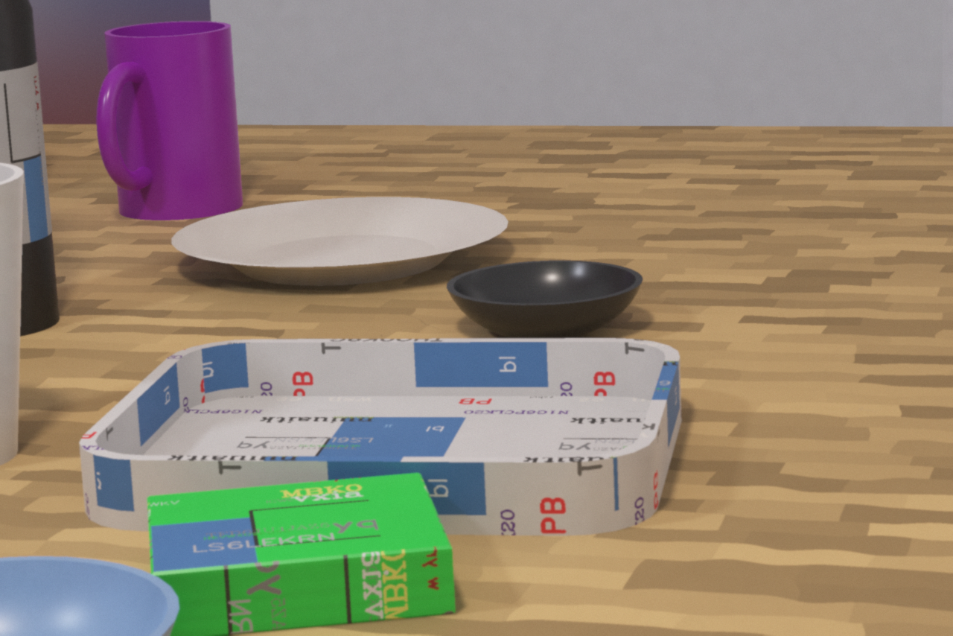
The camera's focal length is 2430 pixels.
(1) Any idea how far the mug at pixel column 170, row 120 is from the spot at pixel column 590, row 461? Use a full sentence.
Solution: The spot at pixel column 590, row 461 lies at a distance from the mug at pixel column 170, row 120 of about 57.3 cm.
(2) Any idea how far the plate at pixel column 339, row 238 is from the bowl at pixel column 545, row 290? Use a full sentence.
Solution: The bowl at pixel column 545, row 290 lies at a distance from the plate at pixel column 339, row 238 of about 18.4 cm.
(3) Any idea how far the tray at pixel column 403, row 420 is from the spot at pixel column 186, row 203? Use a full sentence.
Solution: The spot at pixel column 186, row 203 lies at a distance from the tray at pixel column 403, row 420 of about 43.0 cm.
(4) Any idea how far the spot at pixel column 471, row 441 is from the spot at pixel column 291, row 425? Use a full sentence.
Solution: The spot at pixel column 291, row 425 lies at a distance from the spot at pixel column 471, row 441 of about 7.3 cm.
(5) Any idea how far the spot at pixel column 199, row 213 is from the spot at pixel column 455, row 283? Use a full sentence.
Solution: The spot at pixel column 455, row 283 lies at a distance from the spot at pixel column 199, row 213 of about 30.4 cm.
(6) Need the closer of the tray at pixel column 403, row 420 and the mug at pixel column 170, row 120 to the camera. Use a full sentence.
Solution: Between the tray at pixel column 403, row 420 and the mug at pixel column 170, row 120, the one closer to the camera is the tray.
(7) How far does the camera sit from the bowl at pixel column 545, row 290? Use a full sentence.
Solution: The estimated depth of the bowl at pixel column 545, row 290 from the camera is 104.9 cm.
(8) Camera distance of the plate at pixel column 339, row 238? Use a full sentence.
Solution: The plate at pixel column 339, row 238 is at a depth of 120.3 cm.
